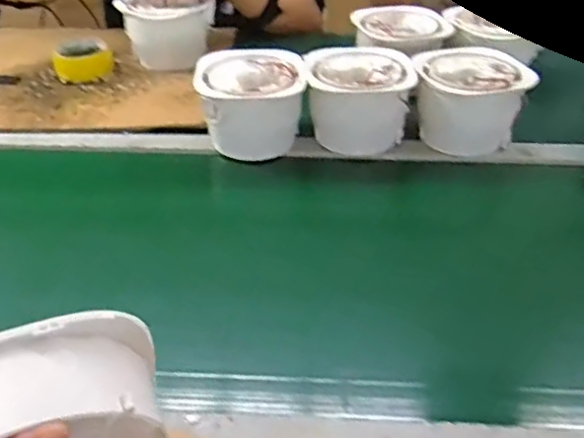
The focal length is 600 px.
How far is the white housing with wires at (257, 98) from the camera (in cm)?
79.0
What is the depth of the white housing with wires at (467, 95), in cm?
80.1
